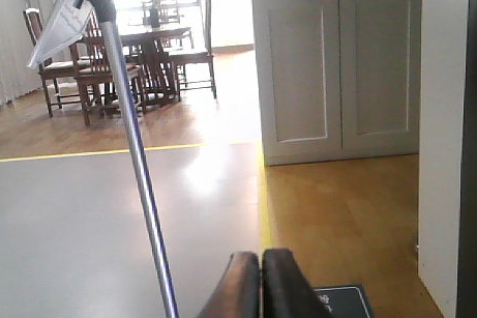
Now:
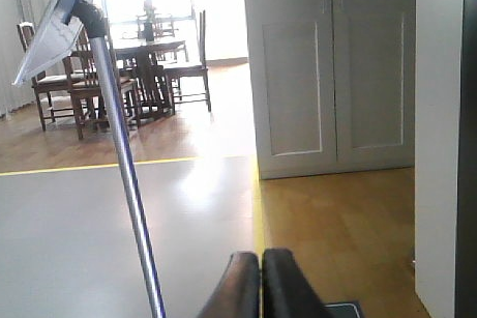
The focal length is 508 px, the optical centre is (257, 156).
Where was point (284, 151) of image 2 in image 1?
[289, 138]
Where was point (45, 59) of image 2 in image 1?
[57, 42]
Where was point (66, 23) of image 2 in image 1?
[78, 7]
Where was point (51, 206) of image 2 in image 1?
[59, 191]
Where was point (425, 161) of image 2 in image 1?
[430, 146]
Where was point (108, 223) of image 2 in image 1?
[115, 208]
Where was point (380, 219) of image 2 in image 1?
[384, 204]
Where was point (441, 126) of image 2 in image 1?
[446, 112]
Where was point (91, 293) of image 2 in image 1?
[99, 276]
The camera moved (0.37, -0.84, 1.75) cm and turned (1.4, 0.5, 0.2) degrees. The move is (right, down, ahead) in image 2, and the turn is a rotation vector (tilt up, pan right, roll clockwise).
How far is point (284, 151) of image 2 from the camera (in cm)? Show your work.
In image 1: (289, 138)
Lens distortion: small
With the camera's turn undone = (289, 138) rotated by (-1.4, -0.5, -0.2) degrees = (284, 150)
Parallax in y = 150 - 151 = -1 px, too small to triangulate
Depth ≈ 303.6 cm
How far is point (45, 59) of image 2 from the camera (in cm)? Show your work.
In image 1: (57, 42)
Lens distortion: small
With the camera's turn undone = (57, 42) rotated by (-1.4, -0.5, -0.2) degrees = (53, 55)
Parallax in x = 53 - 45 = 8 px, too small to triangulate
Depth ≈ 72.3 cm
